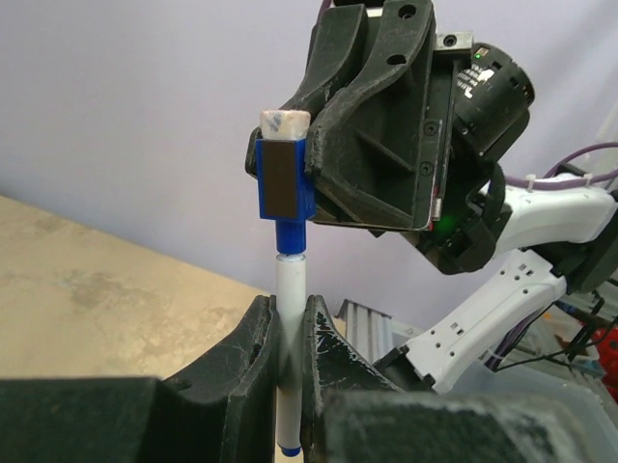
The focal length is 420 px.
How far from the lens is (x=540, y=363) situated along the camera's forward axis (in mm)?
876

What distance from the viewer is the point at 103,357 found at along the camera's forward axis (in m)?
0.535

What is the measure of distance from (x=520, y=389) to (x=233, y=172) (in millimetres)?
668

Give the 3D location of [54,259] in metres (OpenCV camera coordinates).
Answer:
(-0.398, 0.044, 0.652)

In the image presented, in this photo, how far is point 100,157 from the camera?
741 mm

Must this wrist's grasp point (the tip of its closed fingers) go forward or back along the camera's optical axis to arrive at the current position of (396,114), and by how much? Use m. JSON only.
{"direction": "forward", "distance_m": 0.029}

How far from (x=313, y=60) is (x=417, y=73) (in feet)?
0.147

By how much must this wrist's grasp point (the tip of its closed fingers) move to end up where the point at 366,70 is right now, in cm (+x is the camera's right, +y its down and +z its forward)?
(2.6, -8.6, 0.8)

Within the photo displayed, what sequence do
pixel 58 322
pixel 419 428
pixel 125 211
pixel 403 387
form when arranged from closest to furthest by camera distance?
pixel 419 428 < pixel 403 387 < pixel 58 322 < pixel 125 211

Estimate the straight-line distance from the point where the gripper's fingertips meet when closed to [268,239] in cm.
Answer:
62.7

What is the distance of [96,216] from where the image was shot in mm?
790

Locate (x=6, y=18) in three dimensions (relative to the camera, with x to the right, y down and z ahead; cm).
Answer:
(-47.7, -33.6, 66.1)

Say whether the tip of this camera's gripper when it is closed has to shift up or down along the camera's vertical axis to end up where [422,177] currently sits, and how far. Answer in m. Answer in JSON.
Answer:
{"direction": "up", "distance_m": 0.048}

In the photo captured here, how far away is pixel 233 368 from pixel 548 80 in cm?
73.2

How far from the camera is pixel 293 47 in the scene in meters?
0.630

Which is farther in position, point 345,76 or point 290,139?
point 345,76

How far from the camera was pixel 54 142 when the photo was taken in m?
0.739

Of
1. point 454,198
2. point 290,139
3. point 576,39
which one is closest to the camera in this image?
point 290,139

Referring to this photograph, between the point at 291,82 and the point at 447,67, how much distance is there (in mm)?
492

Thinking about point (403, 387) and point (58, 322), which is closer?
point (403, 387)

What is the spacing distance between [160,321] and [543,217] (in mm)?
521

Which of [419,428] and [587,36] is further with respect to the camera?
[587,36]

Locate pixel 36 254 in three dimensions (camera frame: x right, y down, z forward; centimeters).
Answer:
(-42.5, 3.5, 65.0)

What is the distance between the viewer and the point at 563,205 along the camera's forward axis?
37.9cm

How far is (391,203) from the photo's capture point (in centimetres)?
17.2

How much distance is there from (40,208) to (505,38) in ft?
2.732

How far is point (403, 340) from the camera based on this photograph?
779 millimetres
